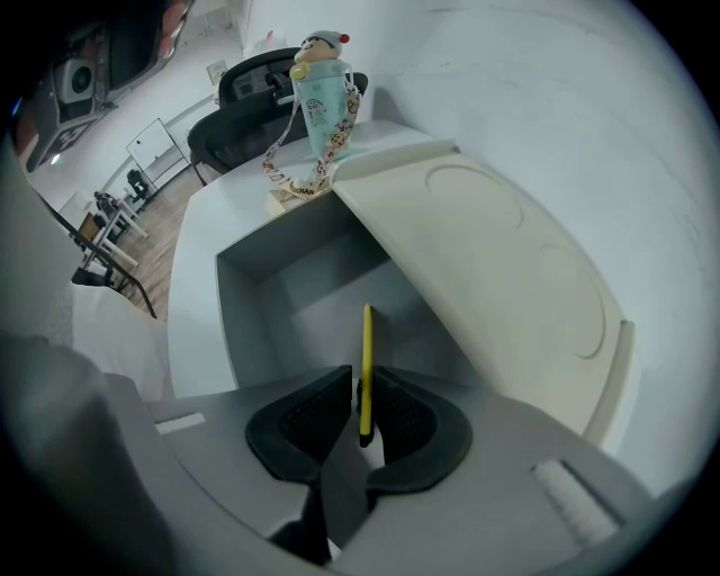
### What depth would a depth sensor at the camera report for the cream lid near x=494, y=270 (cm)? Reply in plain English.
The picture puts the cream lid near x=494, y=270 at a depth of 7.7 cm.

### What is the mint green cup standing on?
the white table

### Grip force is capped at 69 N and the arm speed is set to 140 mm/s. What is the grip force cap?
69 N

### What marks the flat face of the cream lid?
faint curved outlines

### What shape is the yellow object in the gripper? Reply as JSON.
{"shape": "long and thin"}

